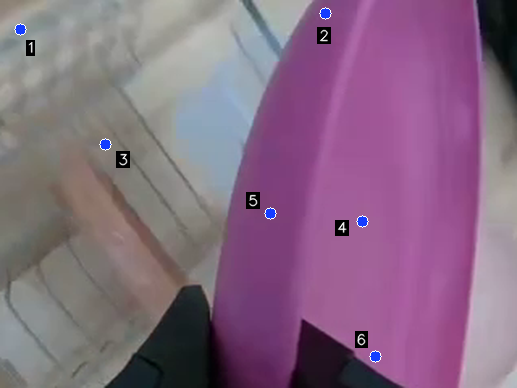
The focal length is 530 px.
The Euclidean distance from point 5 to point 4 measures 4in.
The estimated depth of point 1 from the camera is 16in.
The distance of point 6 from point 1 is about 15in.
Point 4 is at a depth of 7in.
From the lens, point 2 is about 4in away.
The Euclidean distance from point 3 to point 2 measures 15in.
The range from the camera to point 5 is 3in.
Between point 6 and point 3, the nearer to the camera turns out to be point 6.
